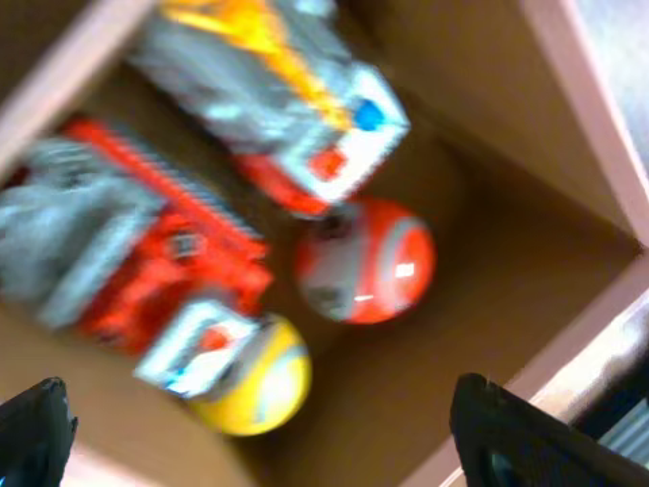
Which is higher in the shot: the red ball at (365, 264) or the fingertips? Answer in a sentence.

The red ball at (365, 264) is higher in the shot.

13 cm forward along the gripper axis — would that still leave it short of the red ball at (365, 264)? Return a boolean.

false

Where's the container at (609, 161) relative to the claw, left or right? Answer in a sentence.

Measured against the claw, the container at (609, 161) lies right.

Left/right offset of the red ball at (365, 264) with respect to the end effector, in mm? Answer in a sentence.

The left-right offset of the red ball at (365, 264) with respect to the end effector is 41 mm to the right.

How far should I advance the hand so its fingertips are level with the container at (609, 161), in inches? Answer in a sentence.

Counting only the direction the gripper points, the container at (609, 161) is ahead of the jaw tips by 2.7 in.

